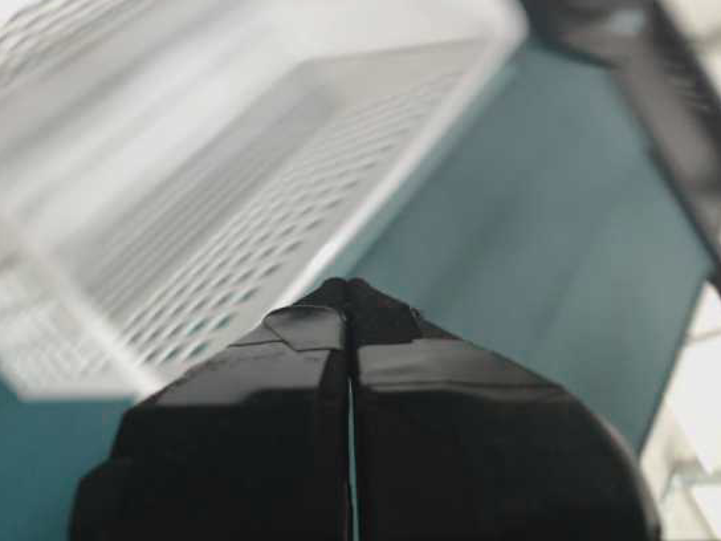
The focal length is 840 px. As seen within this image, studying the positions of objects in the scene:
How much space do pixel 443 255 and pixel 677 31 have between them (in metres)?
0.522

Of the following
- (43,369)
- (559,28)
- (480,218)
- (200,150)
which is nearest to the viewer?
(43,369)

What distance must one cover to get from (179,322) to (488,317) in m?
0.295

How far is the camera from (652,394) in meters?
0.715

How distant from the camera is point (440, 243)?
0.579 meters

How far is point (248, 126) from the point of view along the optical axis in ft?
1.571

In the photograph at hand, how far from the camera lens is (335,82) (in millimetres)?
528

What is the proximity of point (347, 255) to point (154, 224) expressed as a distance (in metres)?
0.135

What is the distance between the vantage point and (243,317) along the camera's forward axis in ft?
1.016

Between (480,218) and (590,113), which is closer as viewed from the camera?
(480,218)

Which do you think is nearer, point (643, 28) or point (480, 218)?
point (480, 218)

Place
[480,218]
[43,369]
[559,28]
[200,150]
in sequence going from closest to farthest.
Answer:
[43,369] < [200,150] < [480,218] < [559,28]

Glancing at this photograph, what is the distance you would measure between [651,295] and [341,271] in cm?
36.8

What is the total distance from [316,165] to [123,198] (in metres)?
0.101

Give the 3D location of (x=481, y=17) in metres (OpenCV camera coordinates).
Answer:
(0.067, -0.139, 0.461)

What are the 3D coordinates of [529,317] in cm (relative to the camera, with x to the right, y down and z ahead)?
(12.5, 3.5, 62.4)

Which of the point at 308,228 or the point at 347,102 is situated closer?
the point at 308,228

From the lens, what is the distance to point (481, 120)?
0.649 meters

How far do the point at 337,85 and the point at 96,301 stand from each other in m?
0.218

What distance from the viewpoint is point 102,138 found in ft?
1.353

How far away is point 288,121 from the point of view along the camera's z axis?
1.642ft

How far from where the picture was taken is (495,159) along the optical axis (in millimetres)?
646

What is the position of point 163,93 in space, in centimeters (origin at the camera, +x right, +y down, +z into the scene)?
(-10.4, -9.3, 44.3)
